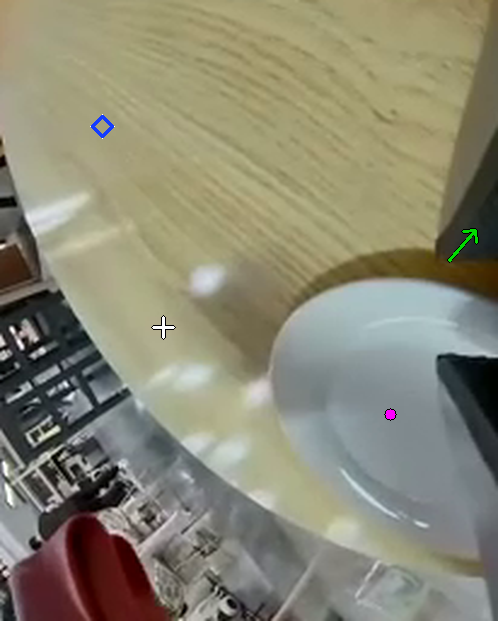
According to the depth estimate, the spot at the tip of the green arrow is 9 cm from the camera.
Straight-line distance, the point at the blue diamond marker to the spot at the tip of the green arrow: 21 cm.
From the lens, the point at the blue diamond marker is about 20 cm away.
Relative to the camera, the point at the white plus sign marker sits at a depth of 27 cm.
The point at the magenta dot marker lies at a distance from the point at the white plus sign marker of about 17 cm.
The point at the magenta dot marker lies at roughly 15 cm from the camera.
